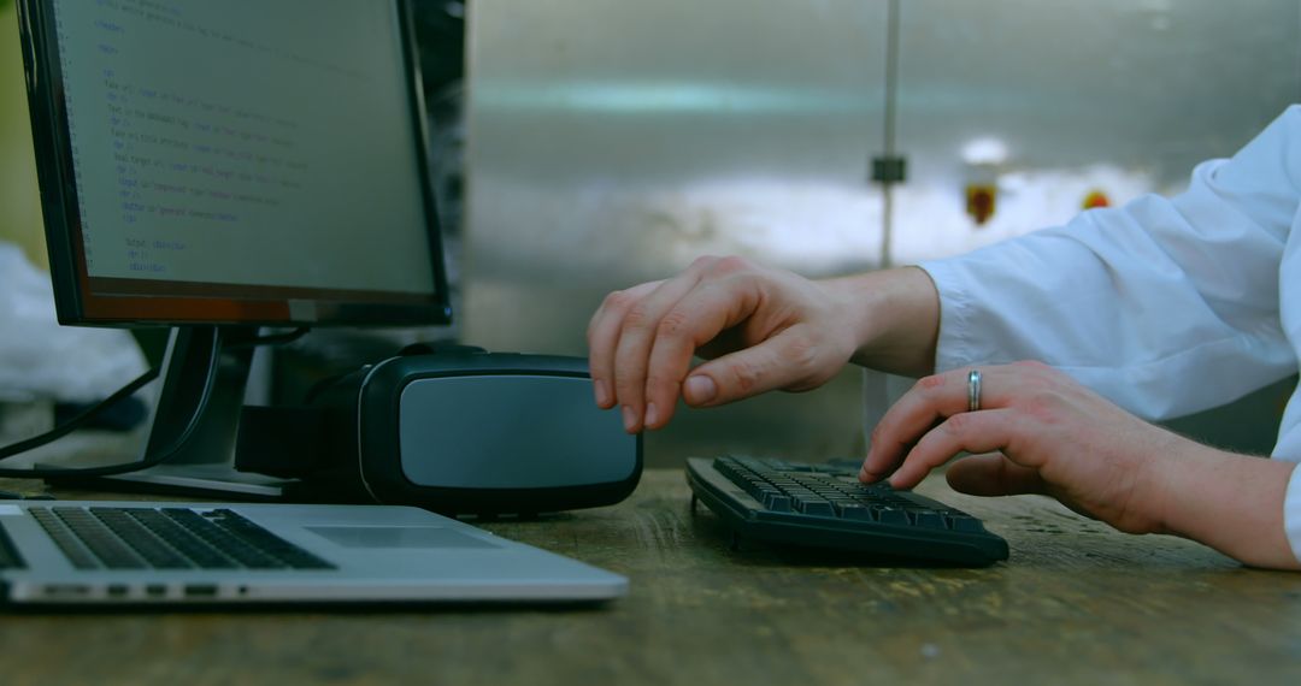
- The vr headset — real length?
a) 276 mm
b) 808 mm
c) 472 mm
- a)
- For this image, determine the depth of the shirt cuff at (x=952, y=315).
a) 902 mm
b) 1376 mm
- b)
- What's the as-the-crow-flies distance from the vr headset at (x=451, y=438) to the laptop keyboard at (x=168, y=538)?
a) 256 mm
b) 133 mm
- a)
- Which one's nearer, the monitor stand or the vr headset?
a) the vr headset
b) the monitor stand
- a)
